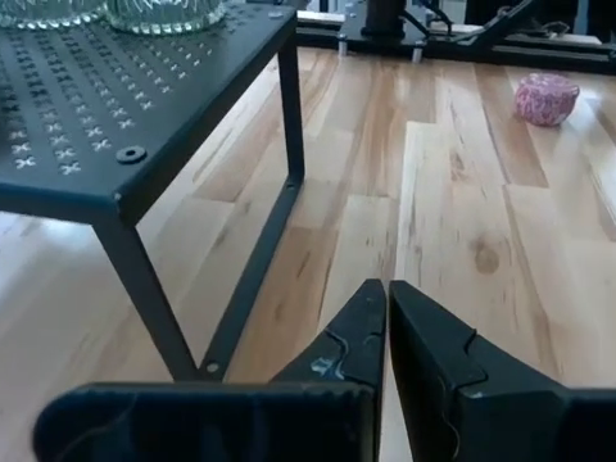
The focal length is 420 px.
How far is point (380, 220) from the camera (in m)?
0.33
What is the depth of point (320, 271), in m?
0.29
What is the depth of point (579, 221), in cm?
34.2
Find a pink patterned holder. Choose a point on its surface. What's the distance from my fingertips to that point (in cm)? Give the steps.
Where the fingertips would meet: pixel (386, 309), depth ≈ 11.0 cm
Pink patterned holder: pixel (548, 91), depth ≈ 44.4 cm
Ahead = object depth - fingertip depth = 44.4 - 11.0 = 33.4 cm
Right of the fingertips ≈ 20.5 cm
Down from the fingertips ≈ -17.4 cm
Total distance = √(ahead² + right² + down²) = √(33.4² + 20.5² + (-17.4)²) = 42.9 cm
